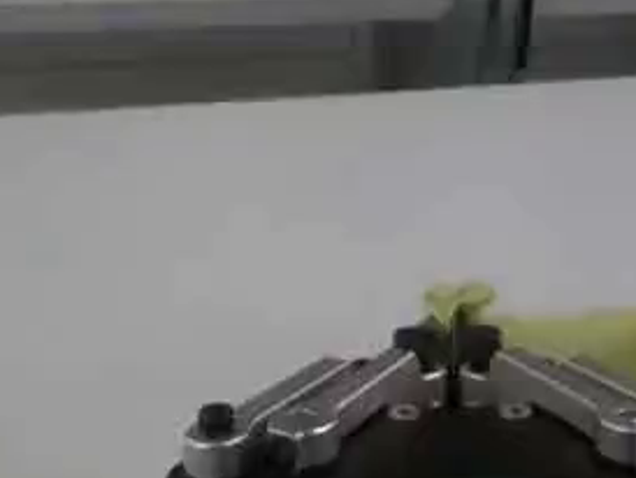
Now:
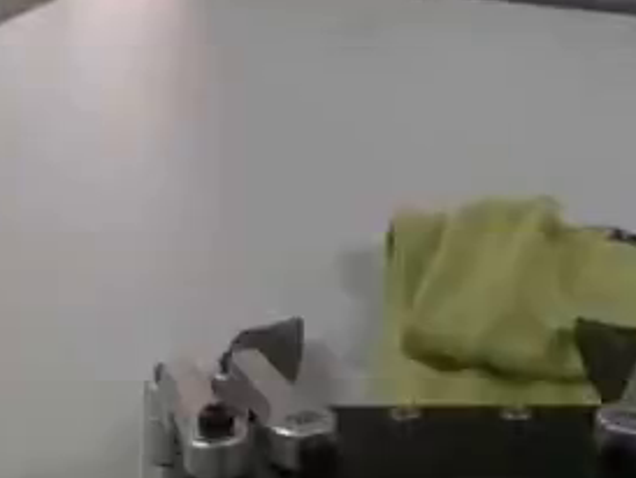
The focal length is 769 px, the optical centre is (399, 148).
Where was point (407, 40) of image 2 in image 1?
[163, 206]
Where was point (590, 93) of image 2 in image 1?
[409, 245]
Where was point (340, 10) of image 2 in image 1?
[57, 169]
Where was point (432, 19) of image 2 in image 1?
[182, 156]
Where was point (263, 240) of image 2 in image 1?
out of view
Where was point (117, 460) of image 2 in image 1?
out of view
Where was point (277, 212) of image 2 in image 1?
out of view
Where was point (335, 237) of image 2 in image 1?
out of view
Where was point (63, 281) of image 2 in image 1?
out of view
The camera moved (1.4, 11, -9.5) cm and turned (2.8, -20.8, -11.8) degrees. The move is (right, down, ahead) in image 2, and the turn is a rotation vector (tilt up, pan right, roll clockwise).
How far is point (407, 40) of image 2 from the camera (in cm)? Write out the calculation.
Same point in image 1: (163, 206)
Lens distortion: small
Corrected for the turn = (163, 206) rotated by (-2.8, 20.8, 11.8) degrees = (437, 221)
Disparity in y = 221 - 40 = 181 px
Pixels from centre = 221 - 148 = 73 px
Depth = (focal length * move down - pixels from centre * move ahead) / disparity = (769 * 11 - 73 * (-9.5)) / 181 = (8459 - (-693.5)) / 181 = 9152.5 / 181 = 50.6 cm
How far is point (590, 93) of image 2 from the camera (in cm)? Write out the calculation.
Same point in image 1: (409, 245)
Lens distortion: small
Corrected for the turn = (409, 245) rotated by (-2.8, 20.8, 11.8) degrees = (675, 322)
Disparity in y = 322 - 93 = 229 px
Pixels from centre = 322 - 148 = 174 px
Depth = (focal length * move down - pixels from centre * move ahead) / disparity = (769 * 11 - 174 * (-9.5)) / 229 = (8459 - (-1653)) / 229 = 10112 / 229 = 44.2 cm
